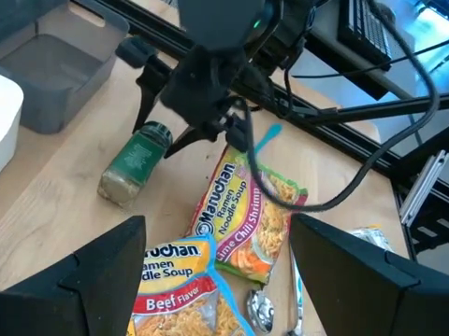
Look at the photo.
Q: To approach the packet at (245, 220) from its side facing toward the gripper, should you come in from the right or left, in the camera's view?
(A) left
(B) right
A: (A) left
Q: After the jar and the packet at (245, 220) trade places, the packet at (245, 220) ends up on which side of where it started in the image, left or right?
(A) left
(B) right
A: (A) left
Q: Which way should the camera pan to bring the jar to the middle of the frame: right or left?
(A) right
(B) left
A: (B) left
